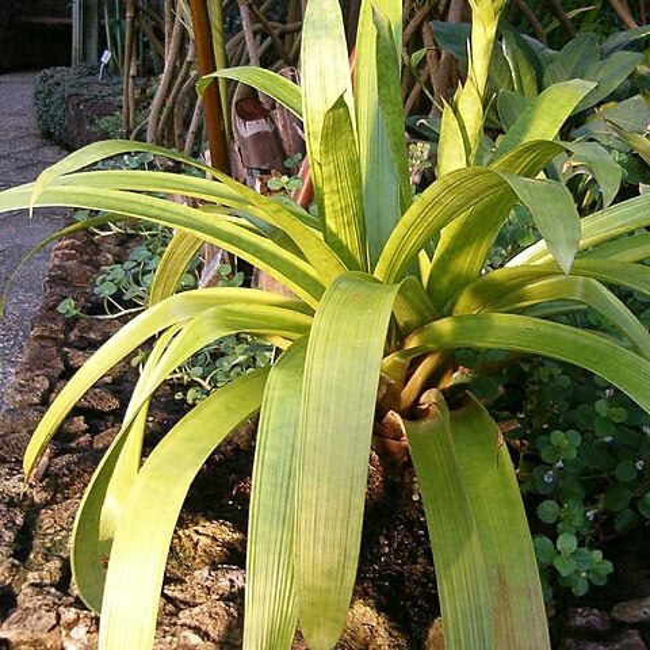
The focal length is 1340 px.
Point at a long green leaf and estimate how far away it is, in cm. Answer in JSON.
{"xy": [129, 344], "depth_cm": 171.2}
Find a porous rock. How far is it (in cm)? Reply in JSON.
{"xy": [588, 619], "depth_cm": 174.8}
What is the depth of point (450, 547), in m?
1.552
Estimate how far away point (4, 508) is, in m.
1.923
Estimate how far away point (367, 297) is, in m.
1.538
